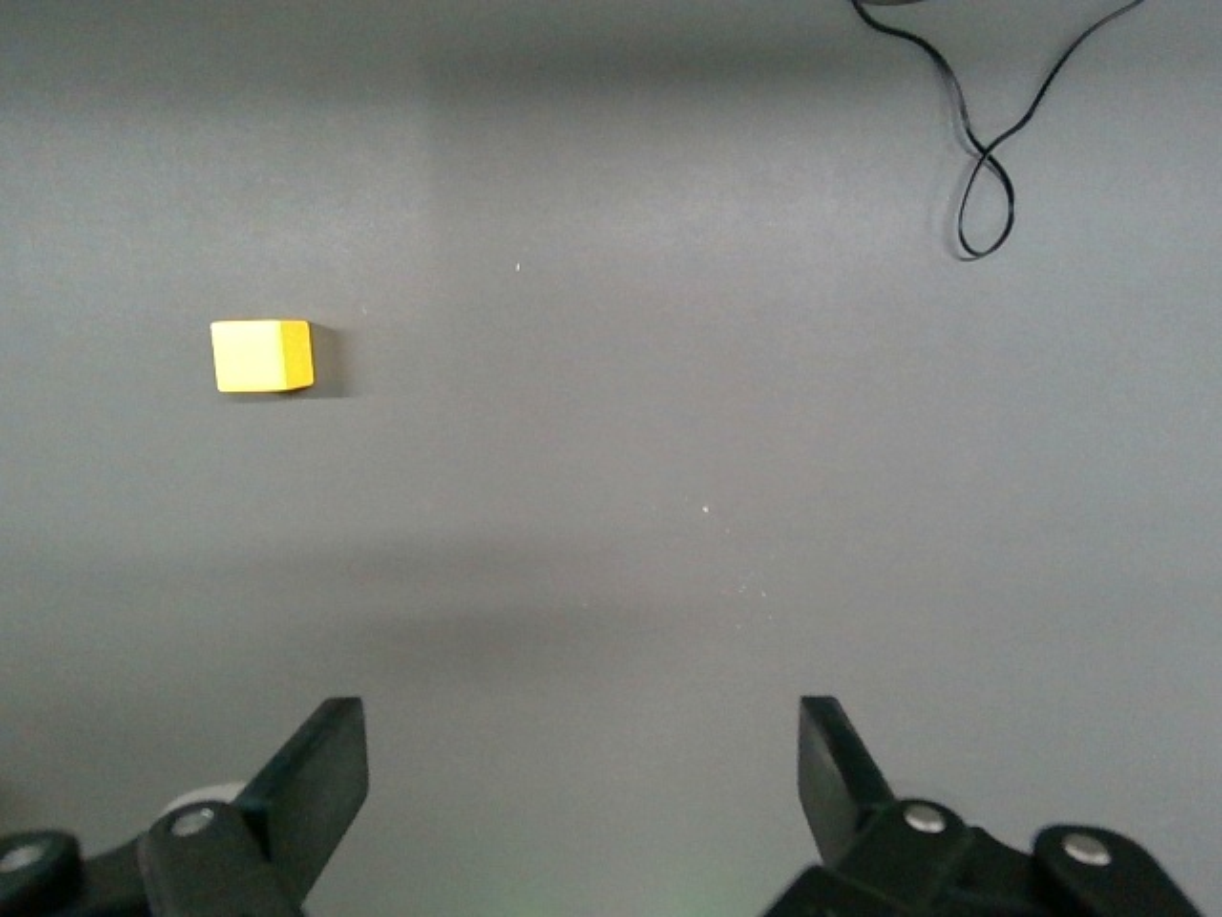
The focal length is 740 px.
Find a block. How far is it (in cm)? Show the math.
Position in the image: (260, 354)
Endpoints: (260, 319), (265, 391)
Size in pixels = √((265 − 260)² + (391 − 319)²) = 72 px
True size ≈ 5.1 cm
Depth = focal length × true size / size in pixels = 740 × 5.1 / 72 = 52.4 cm
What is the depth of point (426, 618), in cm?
60.7
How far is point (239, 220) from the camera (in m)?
0.552
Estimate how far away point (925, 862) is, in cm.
9.5
